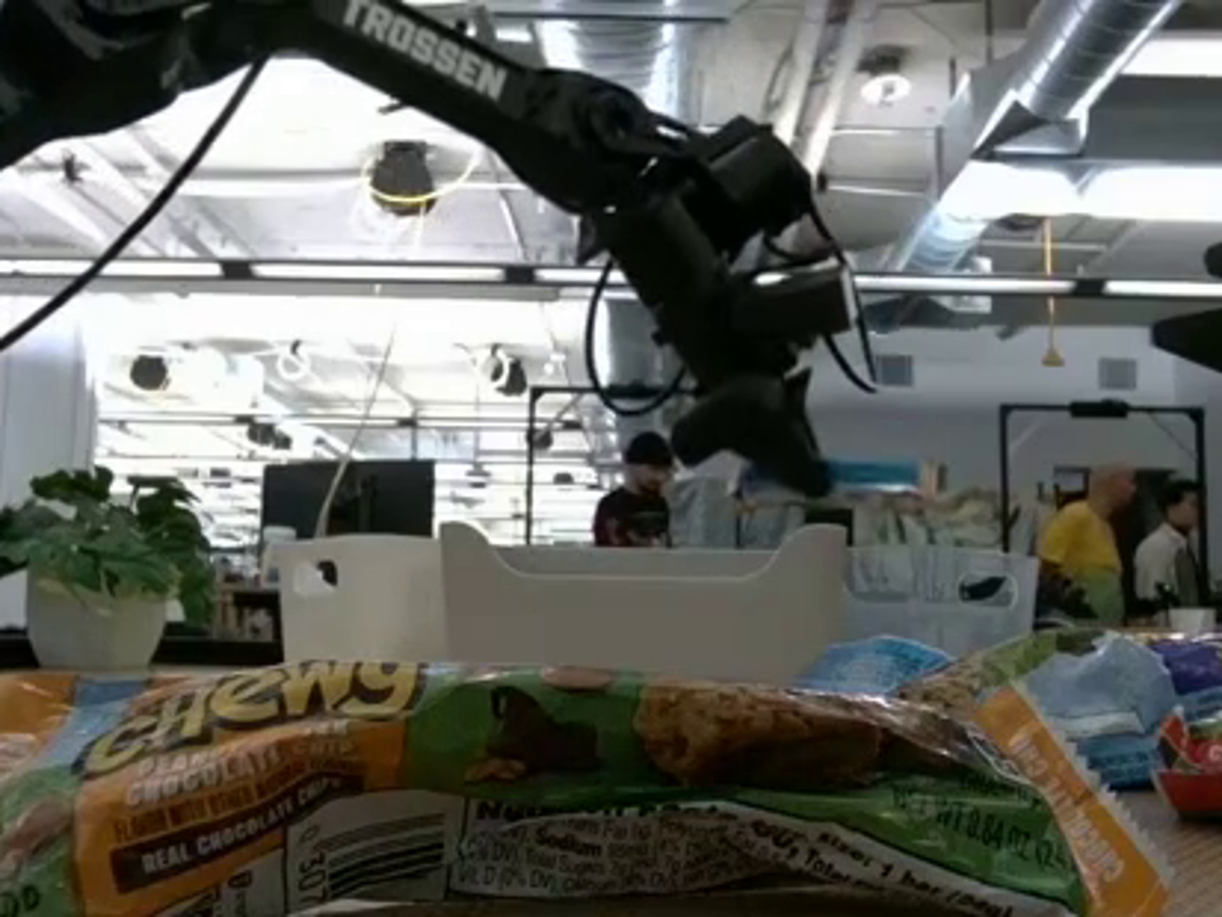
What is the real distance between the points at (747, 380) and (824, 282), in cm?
7.6
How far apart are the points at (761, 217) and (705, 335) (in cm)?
9.0
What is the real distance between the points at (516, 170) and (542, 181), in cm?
1.7
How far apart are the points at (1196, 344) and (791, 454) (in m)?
0.244
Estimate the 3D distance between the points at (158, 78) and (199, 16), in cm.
6.2
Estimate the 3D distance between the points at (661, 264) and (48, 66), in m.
0.314
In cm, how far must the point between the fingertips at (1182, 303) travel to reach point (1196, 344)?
2.9
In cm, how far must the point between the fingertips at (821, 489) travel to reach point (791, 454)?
3.8
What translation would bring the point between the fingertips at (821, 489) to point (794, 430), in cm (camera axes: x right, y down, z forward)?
-2.3, -3.5, -3.4
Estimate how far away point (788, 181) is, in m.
0.605
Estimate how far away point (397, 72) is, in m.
0.523
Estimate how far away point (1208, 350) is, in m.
0.405
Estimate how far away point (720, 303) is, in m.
0.571
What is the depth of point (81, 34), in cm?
43.9
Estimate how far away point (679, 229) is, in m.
0.566
